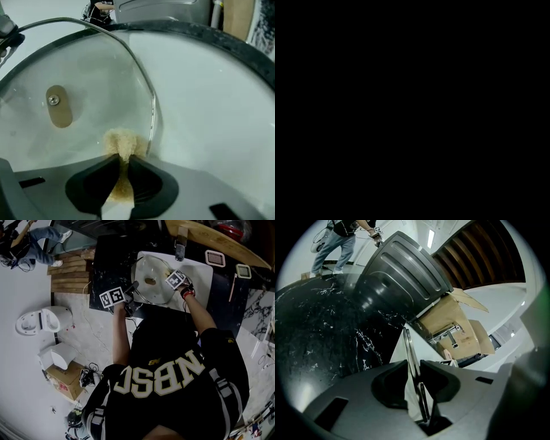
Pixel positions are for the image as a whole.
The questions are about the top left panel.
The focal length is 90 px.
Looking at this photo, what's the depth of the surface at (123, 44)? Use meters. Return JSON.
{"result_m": 0.157}

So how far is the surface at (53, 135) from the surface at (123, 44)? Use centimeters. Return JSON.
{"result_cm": 22.5}

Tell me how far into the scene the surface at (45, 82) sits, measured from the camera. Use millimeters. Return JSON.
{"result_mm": 102}

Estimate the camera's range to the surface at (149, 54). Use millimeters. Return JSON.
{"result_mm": 136}

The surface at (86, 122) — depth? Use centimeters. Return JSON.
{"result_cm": 13.5}

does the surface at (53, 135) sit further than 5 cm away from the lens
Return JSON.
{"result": true}

